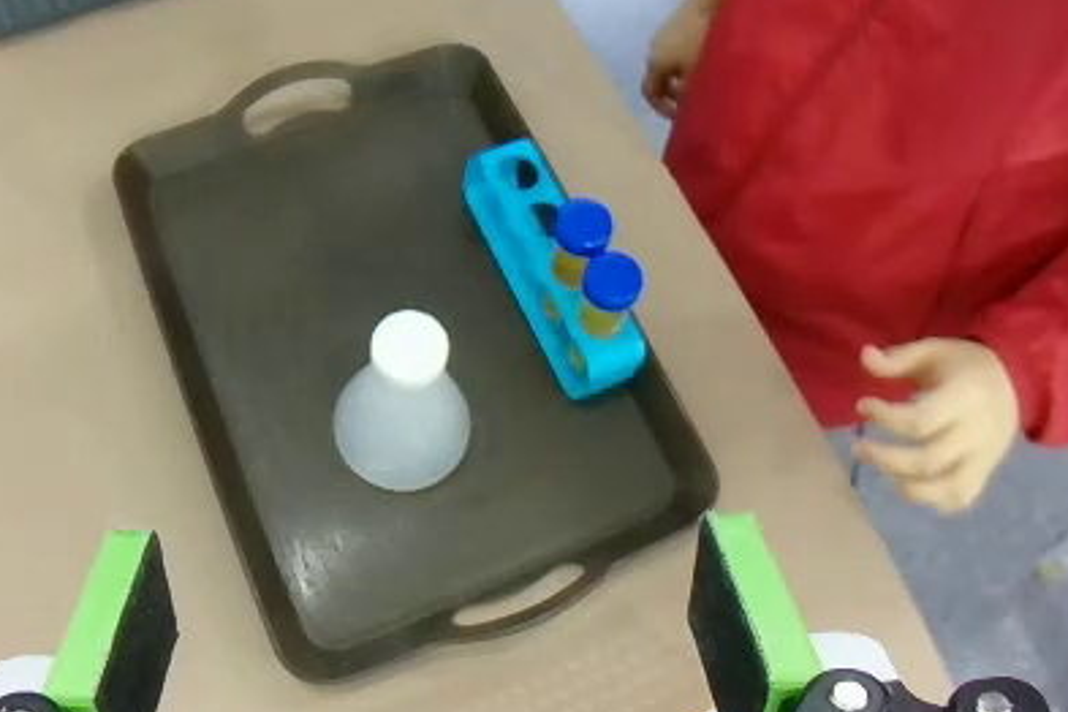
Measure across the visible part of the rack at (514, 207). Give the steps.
Real span ~ 17.4 cm
Edge pixels: (494, 147), (613, 385)
Apparent span = sqrt((613 - 494)**2 + (385 - 147)**2) = 266 px
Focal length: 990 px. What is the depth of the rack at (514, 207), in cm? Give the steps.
Depth = focal length * real span / apparent span = 990 * 17.4 / 266 = 64.8 cm
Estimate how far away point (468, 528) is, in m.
0.585
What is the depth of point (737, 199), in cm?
71.1
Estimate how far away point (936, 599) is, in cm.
142.3
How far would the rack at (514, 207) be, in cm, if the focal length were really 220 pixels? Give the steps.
Depth = focal length * real span / apparent span = 220 * 17.4 / 266 = 14.4 cm
